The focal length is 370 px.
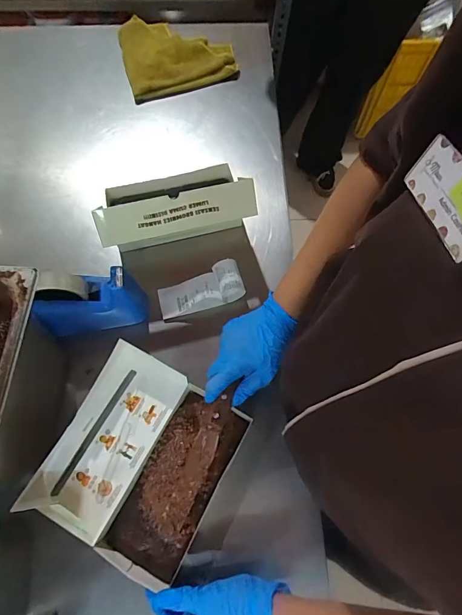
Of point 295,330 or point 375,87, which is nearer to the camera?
point 295,330

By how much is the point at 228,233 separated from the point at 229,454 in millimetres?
378

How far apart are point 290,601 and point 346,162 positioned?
1685 mm

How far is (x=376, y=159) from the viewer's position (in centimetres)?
38.2

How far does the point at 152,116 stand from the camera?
2.580ft

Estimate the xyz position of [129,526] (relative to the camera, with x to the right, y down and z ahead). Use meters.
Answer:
(-0.128, 0.277, 0.453)

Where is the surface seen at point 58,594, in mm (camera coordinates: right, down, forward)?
(-219, 364, 450)

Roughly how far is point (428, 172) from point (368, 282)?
0.074 metres

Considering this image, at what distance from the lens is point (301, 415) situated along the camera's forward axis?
0.322 m

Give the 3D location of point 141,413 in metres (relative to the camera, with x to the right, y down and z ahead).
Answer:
(-0.119, 0.142, 0.479)

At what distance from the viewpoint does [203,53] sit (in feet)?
2.692

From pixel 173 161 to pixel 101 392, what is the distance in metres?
0.547

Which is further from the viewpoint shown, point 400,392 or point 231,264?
point 231,264

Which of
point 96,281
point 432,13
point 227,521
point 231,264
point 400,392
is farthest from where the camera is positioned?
point 432,13

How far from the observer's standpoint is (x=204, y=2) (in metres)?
1.577

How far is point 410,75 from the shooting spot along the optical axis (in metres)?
1.475

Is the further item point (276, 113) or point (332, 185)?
point (332, 185)

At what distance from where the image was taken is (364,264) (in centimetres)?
25.7

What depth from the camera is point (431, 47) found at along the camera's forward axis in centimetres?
141.7

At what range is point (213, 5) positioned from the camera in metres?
1.597

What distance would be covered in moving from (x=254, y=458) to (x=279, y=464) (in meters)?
0.036

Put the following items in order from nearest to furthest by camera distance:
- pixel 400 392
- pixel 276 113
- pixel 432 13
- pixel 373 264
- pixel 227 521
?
1. pixel 400 392
2. pixel 373 264
3. pixel 227 521
4. pixel 276 113
5. pixel 432 13

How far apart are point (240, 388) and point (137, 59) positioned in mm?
745
